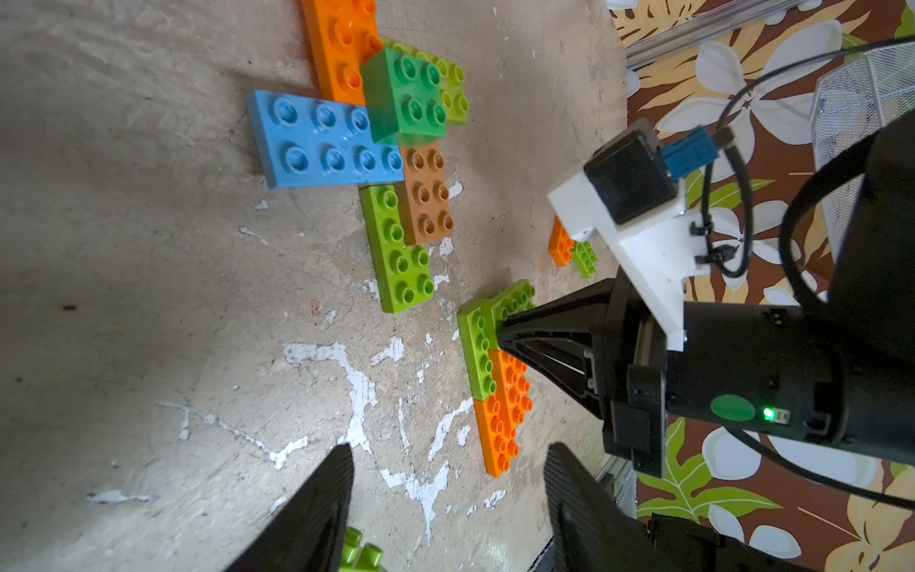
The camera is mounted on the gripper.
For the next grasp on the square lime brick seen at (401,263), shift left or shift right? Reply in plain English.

That's left.

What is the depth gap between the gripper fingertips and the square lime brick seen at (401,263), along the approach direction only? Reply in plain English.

0.098 m from the fingertips.

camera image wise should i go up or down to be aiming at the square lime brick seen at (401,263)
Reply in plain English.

It's up.

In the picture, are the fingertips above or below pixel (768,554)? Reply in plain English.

In the picture, the fingertips are above pixel (768,554).

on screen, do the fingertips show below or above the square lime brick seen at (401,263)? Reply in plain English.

The fingertips appear below the square lime brick seen at (401,263) in the photo.

